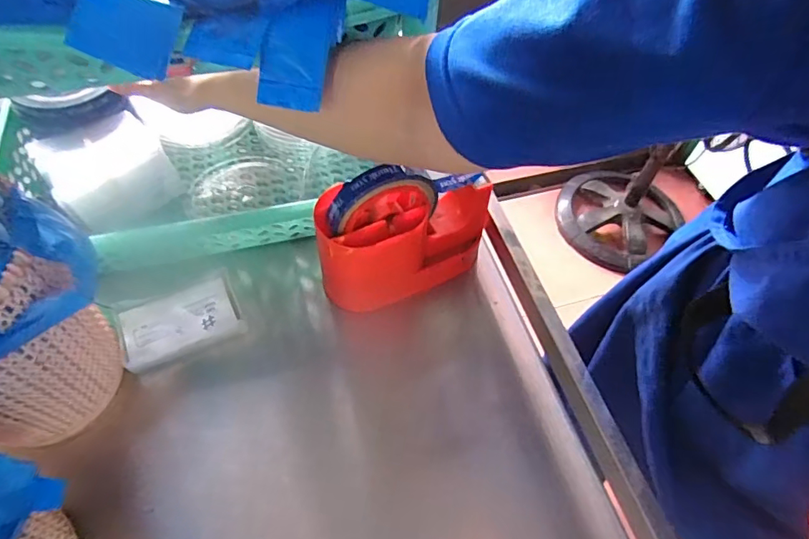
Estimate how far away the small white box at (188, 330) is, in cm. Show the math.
Edge pixels: (123, 345), (234, 302)
Physical size ≈ 10.1 cm
Size in the image = √((234 - 123)² + (345 - 302)²) = 119 px
Focal length ≈ 500 px
Depth = focal length · physical size / size in the image = 500 · 10.1 / 119 = 42.4 cm
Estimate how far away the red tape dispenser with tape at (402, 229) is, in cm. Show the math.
Edge pixels: (313, 220), (488, 220)
Physical size ≈ 14.7 cm
Size in the image = 488 - 313 = 175 px
Depth = focal length · physical size / size in the image = 500 · 14.7 / 175 = 42.0 cm
